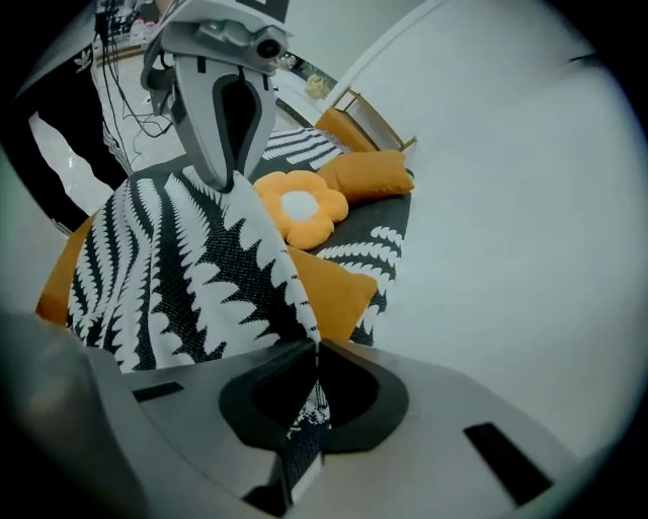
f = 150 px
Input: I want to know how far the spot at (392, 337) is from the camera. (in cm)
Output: 15.4cm
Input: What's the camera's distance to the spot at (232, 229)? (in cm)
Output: 11.5cm
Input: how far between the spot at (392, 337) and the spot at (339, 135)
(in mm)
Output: 1124mm
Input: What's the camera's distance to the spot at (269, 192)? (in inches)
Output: 16.0in
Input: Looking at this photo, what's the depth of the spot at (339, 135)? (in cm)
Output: 81.7cm
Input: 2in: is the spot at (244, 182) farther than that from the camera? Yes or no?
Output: Yes
